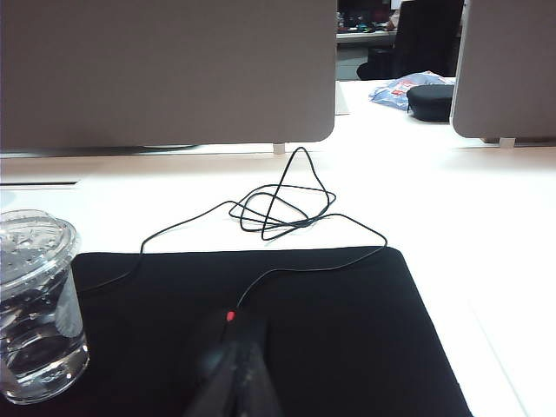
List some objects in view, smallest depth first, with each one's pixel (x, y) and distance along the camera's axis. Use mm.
- clear plastic cup: [43, 348], 261 mm
- black computer mouse: [206, 347], 280 mm
- black mouse pad: [360, 339], 313 mm
- black case: [433, 102], 865 mm
- plastic bag: [393, 94], 1051 mm

